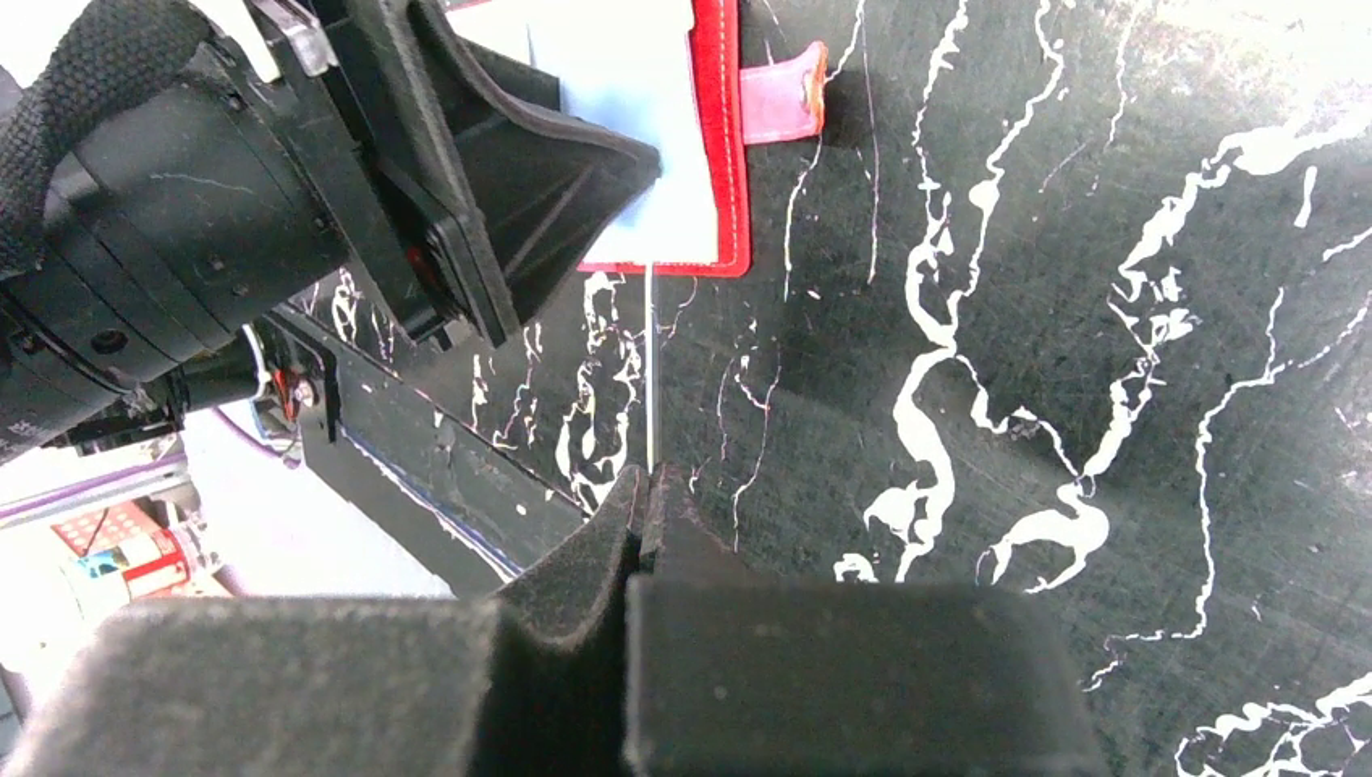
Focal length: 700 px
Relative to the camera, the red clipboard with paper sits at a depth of 219mm.
